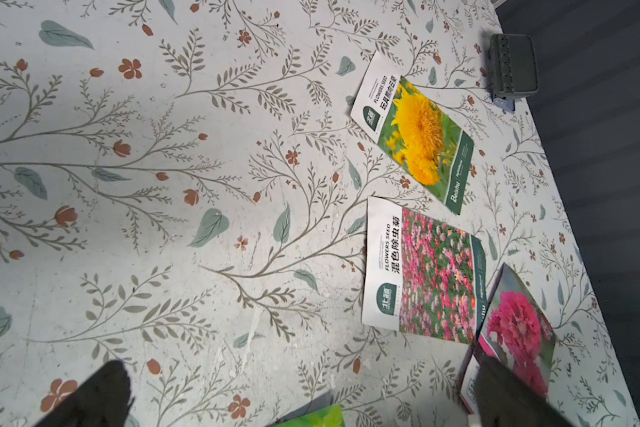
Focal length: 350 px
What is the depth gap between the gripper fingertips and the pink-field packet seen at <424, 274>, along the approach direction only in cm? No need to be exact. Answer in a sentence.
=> I'd say 21cm.
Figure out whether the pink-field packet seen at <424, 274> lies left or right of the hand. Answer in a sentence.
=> For the pink-field packet seen at <424, 274>, it's right.
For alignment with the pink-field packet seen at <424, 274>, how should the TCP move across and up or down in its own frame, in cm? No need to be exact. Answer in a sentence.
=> It's 13cm right and 15cm down.
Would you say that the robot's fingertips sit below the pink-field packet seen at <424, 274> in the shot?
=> Yes.
